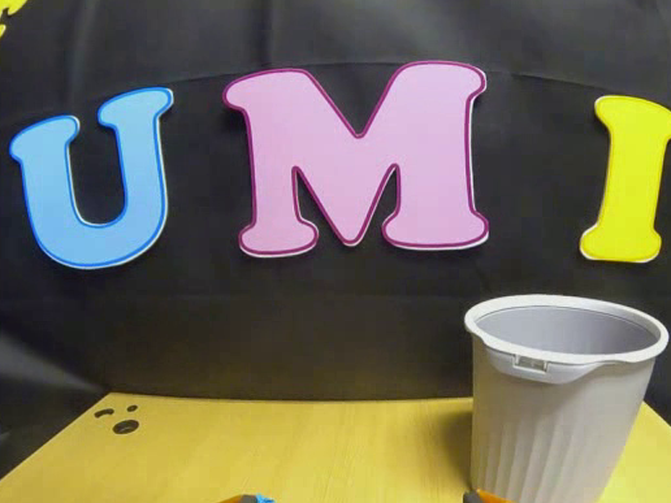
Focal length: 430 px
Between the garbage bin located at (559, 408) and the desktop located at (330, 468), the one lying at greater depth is the desktop.
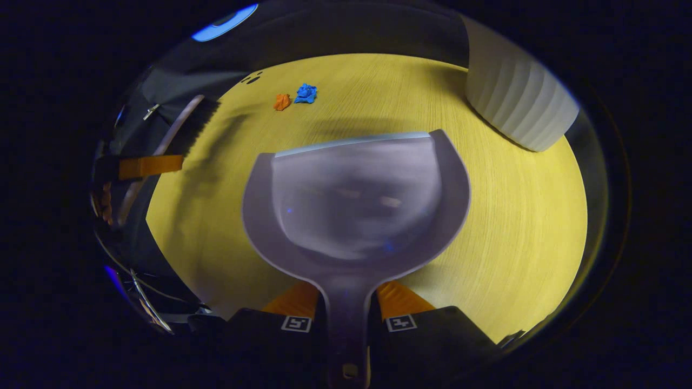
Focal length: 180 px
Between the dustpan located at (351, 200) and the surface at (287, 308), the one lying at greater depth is the dustpan located at (351, 200).
